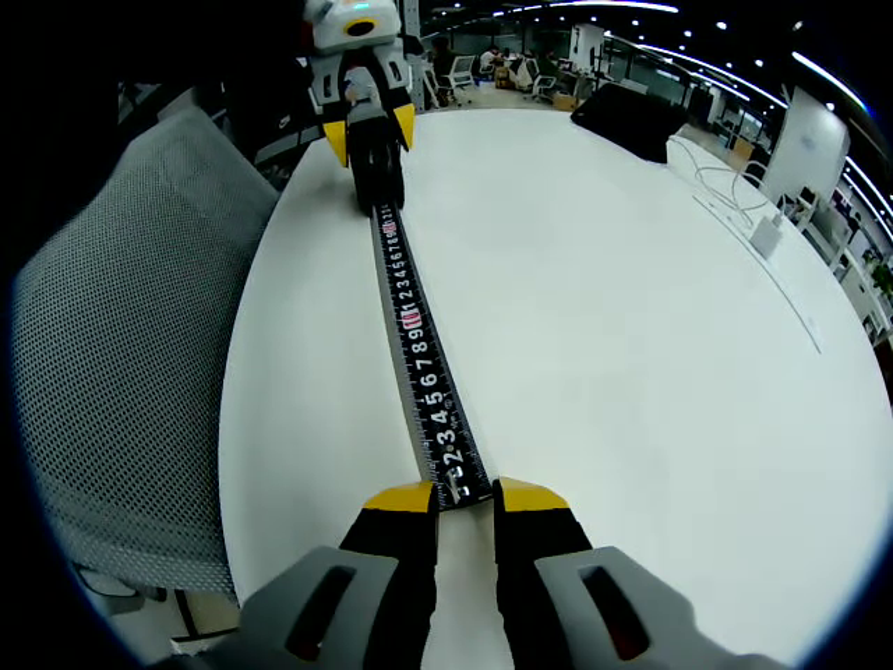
- Judging by the image, how wide do you think the tape measure is?
[a] 11.1 cm
[b] 5.4 cm
[c] 2.6 cm
[d] 1.3 cm
- c
- How far from the camera would you say the tape measure is?
[a] 12.3 cm
[b] 6.4 cm
[c] 3.4 cm
- a
